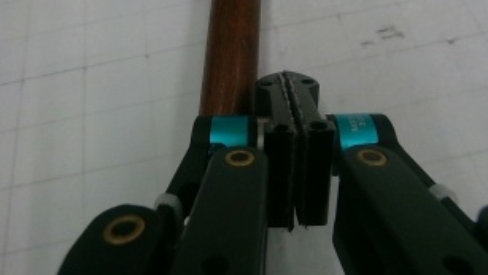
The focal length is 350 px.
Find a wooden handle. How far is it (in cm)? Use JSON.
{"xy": [232, 46], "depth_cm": 9.8}
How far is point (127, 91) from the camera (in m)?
0.12
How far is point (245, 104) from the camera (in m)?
0.09
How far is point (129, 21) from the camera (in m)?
0.14
